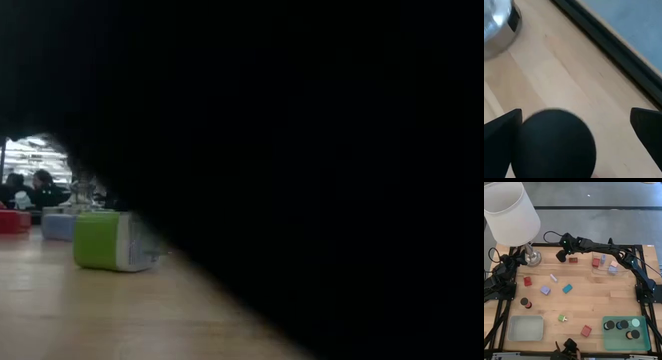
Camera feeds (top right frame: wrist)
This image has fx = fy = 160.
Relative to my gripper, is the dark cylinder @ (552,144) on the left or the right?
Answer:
That's left.
